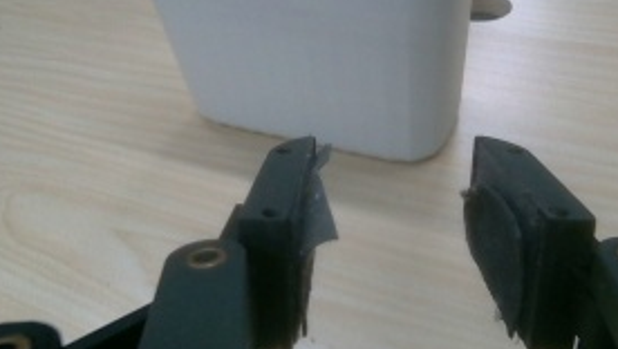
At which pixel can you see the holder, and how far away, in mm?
(312, 19), 191 mm

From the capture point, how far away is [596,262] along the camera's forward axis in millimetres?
68

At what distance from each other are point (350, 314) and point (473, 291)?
0.046 m

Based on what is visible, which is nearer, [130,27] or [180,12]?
[180,12]

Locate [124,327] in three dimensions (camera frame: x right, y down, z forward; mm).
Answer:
(-24, 20, 68)

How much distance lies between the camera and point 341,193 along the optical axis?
0.719 feet

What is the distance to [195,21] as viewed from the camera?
222mm

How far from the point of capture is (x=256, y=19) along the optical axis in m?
0.204

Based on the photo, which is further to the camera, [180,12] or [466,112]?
[466,112]

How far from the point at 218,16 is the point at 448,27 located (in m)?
0.100

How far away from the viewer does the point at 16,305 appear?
21.1cm

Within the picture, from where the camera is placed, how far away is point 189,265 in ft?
0.233

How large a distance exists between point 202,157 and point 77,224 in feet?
0.213

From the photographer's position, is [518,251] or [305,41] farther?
[305,41]

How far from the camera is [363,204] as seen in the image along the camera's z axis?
214mm

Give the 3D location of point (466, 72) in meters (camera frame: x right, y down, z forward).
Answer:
(0.096, -0.062, 0.285)

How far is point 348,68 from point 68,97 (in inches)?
8.02

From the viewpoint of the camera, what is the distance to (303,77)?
8.59 inches
